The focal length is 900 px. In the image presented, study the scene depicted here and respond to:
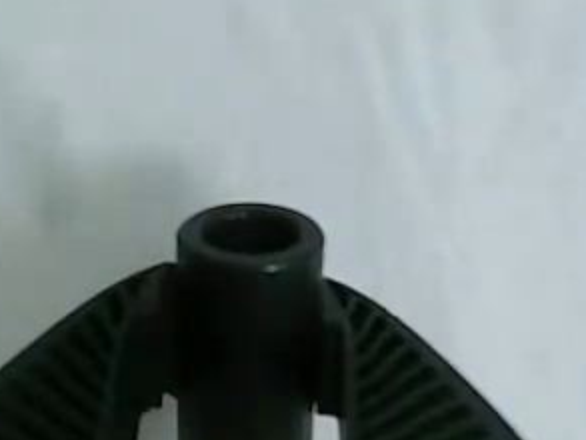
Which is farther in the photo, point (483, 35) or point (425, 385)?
point (483, 35)

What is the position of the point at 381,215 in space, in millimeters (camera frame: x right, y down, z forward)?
(14, -1, 143)

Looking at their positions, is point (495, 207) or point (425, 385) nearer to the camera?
point (425, 385)

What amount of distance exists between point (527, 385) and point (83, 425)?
0.077m

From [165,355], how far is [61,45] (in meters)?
0.051

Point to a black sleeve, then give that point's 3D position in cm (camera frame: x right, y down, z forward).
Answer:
(249, 375), at (-0.6, 2.0, 12.0)

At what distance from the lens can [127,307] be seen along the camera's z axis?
4.65 inches

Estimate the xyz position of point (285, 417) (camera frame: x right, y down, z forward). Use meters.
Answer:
(-0.001, 0.027, 0.125)

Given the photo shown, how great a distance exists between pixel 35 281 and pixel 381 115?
6.0cm

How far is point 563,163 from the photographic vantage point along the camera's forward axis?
0.476 ft

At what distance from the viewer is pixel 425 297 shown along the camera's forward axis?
0.471 ft

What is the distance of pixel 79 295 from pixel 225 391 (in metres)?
0.032

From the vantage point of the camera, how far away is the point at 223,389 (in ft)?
0.398

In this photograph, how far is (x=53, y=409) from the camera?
0.099m

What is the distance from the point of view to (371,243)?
143mm

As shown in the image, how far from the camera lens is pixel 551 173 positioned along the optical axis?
14.5 cm

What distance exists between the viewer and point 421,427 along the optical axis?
0.098 meters
